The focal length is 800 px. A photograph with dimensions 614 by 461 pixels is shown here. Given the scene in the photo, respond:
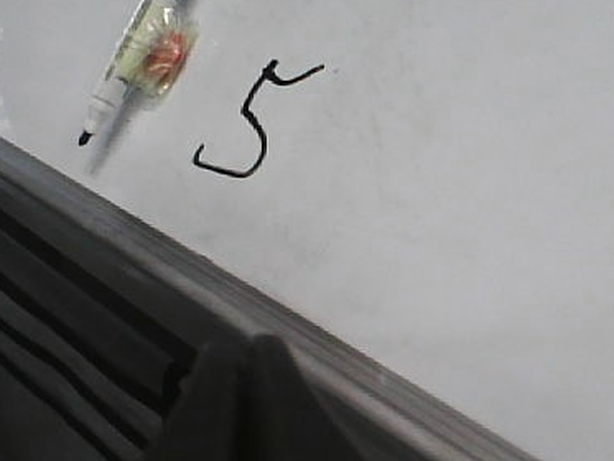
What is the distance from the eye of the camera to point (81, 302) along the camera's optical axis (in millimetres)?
474

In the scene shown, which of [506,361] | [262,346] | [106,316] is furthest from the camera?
[106,316]

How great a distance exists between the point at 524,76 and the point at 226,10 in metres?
0.17

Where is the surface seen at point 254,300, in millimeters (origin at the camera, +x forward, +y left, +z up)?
(338, 22, -29)

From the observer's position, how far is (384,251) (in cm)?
31.6

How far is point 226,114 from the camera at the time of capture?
1.261ft

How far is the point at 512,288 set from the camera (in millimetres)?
286

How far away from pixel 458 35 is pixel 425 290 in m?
0.11

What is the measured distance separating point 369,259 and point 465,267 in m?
0.04

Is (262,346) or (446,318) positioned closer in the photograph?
(262,346)

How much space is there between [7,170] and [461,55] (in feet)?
0.90

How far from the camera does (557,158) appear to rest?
29.1 centimetres

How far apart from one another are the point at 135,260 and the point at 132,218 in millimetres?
27

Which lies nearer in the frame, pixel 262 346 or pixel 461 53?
pixel 262 346

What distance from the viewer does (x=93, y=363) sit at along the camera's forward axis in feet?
1.64

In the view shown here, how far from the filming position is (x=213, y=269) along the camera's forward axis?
1.170 feet

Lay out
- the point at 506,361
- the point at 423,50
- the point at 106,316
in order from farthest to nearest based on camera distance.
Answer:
the point at 106,316 → the point at 423,50 → the point at 506,361

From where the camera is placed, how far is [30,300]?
54.1 centimetres

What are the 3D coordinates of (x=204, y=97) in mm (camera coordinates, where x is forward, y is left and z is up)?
(396, 51, 66)

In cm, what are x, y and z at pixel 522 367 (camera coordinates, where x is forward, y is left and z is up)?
(27.6, -7.1, -4.5)

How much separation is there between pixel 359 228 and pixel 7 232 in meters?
0.29

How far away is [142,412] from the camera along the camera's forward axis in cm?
47.5

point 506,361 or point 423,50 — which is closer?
point 506,361
